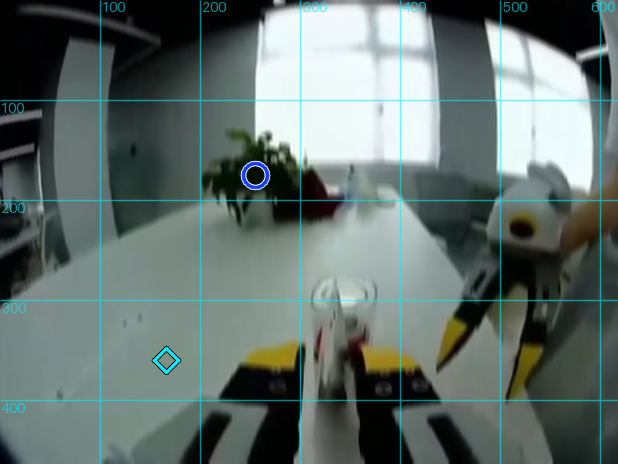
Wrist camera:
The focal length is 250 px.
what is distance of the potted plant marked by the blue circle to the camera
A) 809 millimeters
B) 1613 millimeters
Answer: A
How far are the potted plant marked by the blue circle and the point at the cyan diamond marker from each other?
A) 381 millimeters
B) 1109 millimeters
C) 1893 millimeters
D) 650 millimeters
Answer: D
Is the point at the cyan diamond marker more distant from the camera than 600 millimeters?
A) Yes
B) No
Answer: B
